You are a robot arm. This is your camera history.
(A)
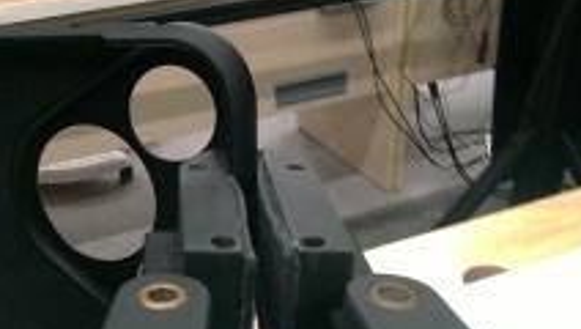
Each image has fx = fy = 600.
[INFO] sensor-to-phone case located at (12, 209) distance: 0.14m
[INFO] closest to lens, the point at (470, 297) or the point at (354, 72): The point at (470, 297)
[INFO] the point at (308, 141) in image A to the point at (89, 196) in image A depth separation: 0.37m
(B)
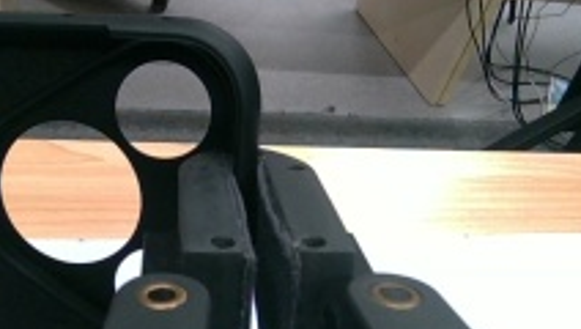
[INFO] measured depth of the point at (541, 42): 1.76m
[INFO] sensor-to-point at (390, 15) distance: 1.95m
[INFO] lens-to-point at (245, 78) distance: 0.11m
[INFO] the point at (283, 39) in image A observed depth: 1.53m
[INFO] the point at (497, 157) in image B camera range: 0.45m
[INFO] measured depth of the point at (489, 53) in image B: 1.70m
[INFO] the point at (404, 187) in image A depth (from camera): 1.94m
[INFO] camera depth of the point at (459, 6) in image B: 1.66m
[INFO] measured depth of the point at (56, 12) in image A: 1.20m
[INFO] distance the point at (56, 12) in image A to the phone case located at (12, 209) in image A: 1.19m
